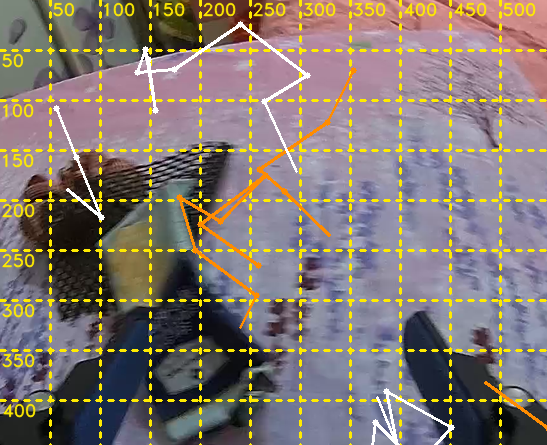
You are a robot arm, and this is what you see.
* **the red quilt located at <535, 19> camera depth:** 869 mm
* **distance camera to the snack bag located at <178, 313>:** 145 mm
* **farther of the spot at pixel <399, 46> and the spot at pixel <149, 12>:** the spot at pixel <149, 12>
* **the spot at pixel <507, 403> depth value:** 65 mm
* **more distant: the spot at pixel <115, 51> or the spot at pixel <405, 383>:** the spot at pixel <115, 51>
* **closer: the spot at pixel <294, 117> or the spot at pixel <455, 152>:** the spot at pixel <455, 152>
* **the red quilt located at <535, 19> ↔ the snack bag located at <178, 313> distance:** 1269 mm
